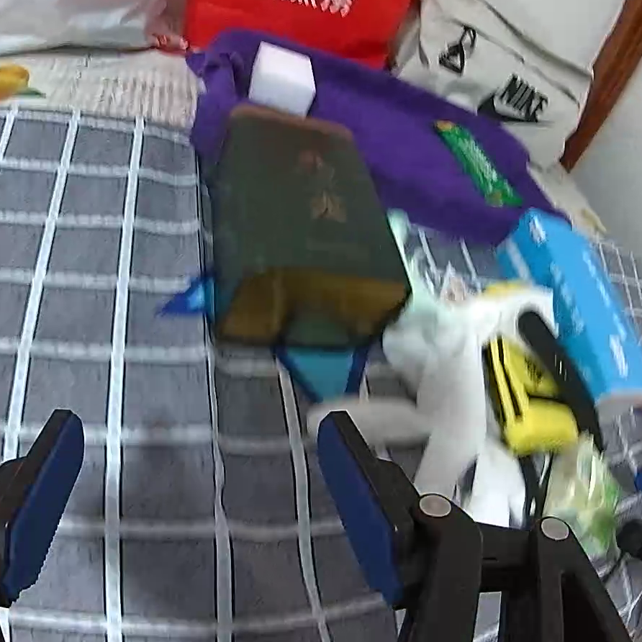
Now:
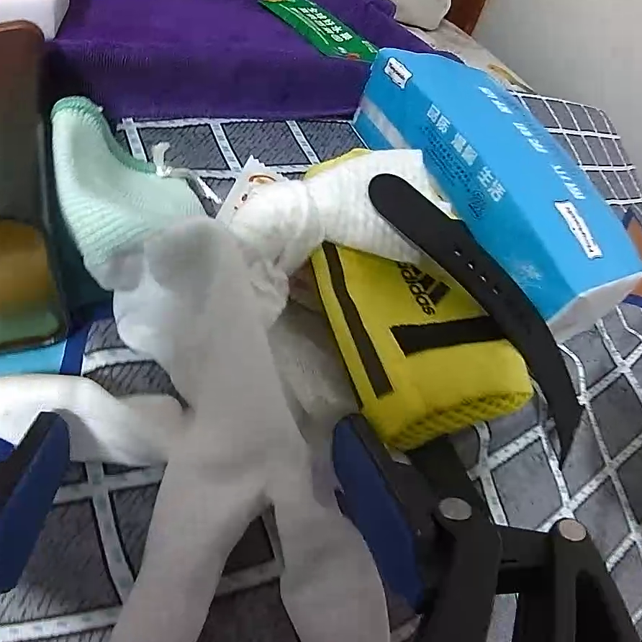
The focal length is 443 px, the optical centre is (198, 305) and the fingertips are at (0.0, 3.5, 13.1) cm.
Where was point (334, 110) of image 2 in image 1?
[488, 242]
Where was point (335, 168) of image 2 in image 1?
[508, 296]
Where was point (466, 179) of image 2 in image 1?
[565, 313]
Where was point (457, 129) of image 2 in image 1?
[565, 280]
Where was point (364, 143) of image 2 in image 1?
[504, 270]
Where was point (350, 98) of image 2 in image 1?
[500, 237]
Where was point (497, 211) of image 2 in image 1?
[578, 336]
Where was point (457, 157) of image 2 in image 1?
[562, 298]
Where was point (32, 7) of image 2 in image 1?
[296, 89]
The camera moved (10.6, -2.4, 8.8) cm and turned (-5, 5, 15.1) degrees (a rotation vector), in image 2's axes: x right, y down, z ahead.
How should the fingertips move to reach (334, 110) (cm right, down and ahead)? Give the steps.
In image 1: (488, 242)
Lens distortion: too large to triangulate
Depth ~ 21.8 cm
Right of the camera ~ 7.4 cm
Down from the camera ~ -10.7 cm
Offset = (right, down, depth) - fingertips = (7.4, -10.7, 21.8) - (0.0, 3.5, 13.1) = (7.4, -14.2, 8.7) cm
Between the fingers? no
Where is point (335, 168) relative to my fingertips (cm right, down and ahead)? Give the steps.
In image 1: (508, 296)
Lens distortion: too large to triangulate
Depth ~ 13.9 cm
Right of the camera ~ 4.6 cm
Down from the camera ~ -4.6 cm
Offset = (right, down, depth) - fingertips = (4.6, -4.6, 13.9) - (0.0, 3.5, 13.1) = (4.6, -8.1, 0.8) cm
Between the fingers? no
